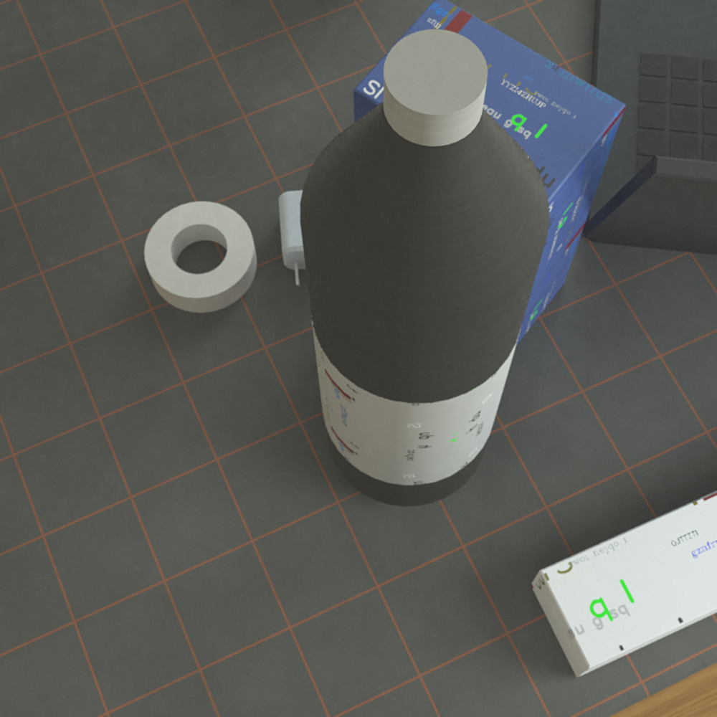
If I'm looking through this camera, how far away is the bottle located at <419, 272>? 36.9 centimetres
Depth check: which is nearer the camera, the point at <310, 209> or the point at <542, 666>? the point at <310, 209>
Compute the depth of the point at <358, 388> in camera coordinates. 45.8 centimetres
Say whether the point at <343, 386> is located less than 32 centimetres from the camera that shot this. no
How far is the point at <168, 216> from me, looking through this camera? 64.4 centimetres
